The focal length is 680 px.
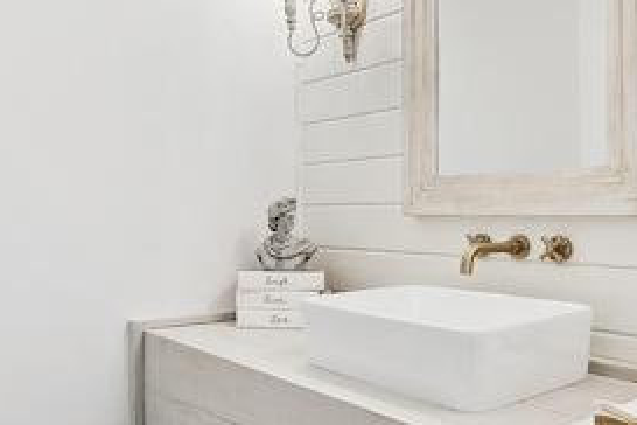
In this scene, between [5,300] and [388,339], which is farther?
[5,300]

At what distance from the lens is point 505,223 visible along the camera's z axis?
5.05 ft

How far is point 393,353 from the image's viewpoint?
1164 mm

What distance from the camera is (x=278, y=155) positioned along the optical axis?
213 cm

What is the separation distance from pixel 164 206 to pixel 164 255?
0.14 meters

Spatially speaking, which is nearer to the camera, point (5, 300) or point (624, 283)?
point (624, 283)

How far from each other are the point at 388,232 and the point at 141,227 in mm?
675

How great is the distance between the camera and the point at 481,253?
4.85ft

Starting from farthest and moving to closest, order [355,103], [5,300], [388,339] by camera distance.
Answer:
1. [355,103]
2. [5,300]
3. [388,339]

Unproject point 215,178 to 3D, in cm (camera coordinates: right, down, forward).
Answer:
(-30, -10, 199)

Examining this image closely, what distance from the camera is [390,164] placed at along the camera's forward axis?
1.84m

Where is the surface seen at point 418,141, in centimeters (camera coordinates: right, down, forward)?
(26, -18, 174)

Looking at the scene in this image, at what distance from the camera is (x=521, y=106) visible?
1540 mm

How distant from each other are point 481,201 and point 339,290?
0.61 metres

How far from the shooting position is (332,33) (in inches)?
80.5

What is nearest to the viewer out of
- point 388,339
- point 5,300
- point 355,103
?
point 388,339

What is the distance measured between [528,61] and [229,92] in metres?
0.89

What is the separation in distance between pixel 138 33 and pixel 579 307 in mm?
1324

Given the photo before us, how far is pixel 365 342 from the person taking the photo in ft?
4.03

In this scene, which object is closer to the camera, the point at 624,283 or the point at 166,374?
the point at 624,283

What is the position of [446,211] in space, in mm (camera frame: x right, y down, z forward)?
(316, 0, 1655)

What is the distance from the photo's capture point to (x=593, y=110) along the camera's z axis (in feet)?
4.44

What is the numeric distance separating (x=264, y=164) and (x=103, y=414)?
2.80 feet
